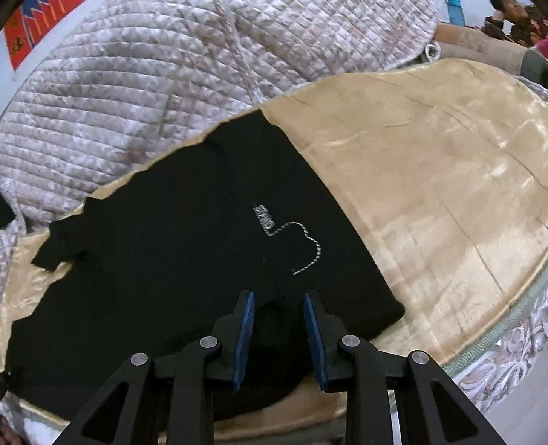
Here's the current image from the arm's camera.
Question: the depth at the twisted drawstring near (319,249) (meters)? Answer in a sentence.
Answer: The range from the camera to the twisted drawstring near (319,249) is 0.14 meters.

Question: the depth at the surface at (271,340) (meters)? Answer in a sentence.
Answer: The range from the camera to the surface at (271,340) is 0.11 meters.

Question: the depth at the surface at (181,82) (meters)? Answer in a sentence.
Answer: The range from the camera to the surface at (181,82) is 0.39 meters.

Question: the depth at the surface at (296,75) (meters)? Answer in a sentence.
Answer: The range from the camera to the surface at (296,75) is 0.45 meters.

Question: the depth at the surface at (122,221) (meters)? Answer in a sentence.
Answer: The range from the camera to the surface at (122,221) is 0.25 meters.

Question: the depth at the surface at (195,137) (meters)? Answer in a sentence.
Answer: The range from the camera to the surface at (195,137) is 0.40 meters.

